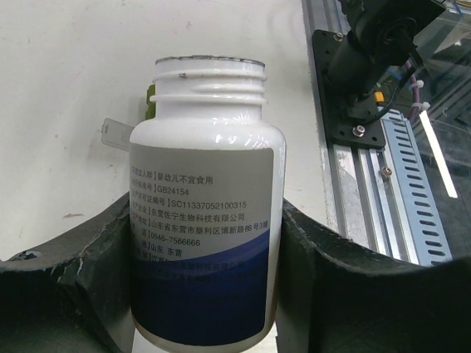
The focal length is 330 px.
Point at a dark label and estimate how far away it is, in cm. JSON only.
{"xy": [205, 203], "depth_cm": 8.4}
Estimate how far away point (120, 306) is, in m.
0.102
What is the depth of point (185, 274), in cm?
8.8
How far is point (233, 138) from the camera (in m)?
0.084
